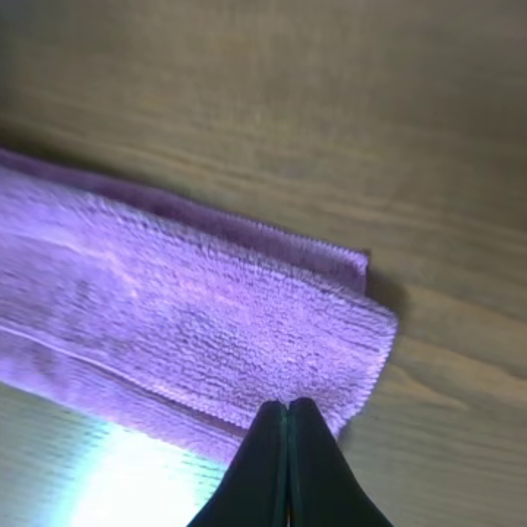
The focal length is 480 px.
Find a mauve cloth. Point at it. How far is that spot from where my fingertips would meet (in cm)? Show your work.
Where the fingertips would meet: pixel (280, 436), depth ≈ 9.5 cm
Mauve cloth: pixel (163, 314), depth ≈ 23.2 cm
Ahead = object depth − fingertip depth = 23.2 − 9.5 = 13.7 cm
Right of the fingertips ≈ -5.7 cm
Down from the fingertips ≈ -0.9 cm
Distance = √(ahead² + right² + down²) = √(13.7² + (-5.7)² + (-0.9)²) = 14.9 cm
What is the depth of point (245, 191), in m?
0.24
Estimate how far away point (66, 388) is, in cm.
23.7
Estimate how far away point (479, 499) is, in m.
0.22
